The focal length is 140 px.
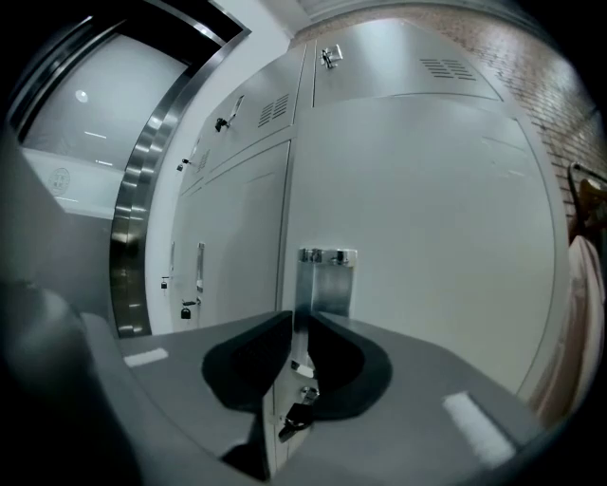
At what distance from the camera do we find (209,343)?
49 mm

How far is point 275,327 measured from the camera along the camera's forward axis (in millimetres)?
85

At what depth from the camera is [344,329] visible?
7.5 centimetres

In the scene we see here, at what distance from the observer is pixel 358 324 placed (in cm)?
8.4

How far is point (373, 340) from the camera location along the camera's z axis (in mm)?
61

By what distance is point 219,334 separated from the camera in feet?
0.195

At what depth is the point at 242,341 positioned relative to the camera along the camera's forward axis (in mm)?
57

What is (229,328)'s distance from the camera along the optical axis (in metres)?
0.068
